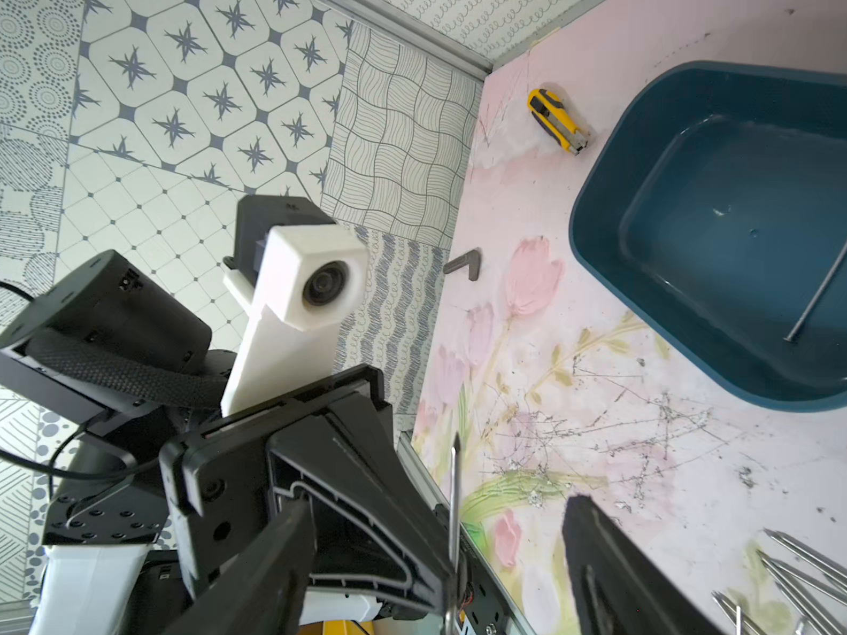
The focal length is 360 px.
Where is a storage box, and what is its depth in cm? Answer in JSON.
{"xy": [607, 183], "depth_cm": 34.8}
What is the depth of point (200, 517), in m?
0.129
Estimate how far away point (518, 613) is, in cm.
44.0
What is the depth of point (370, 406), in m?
0.165
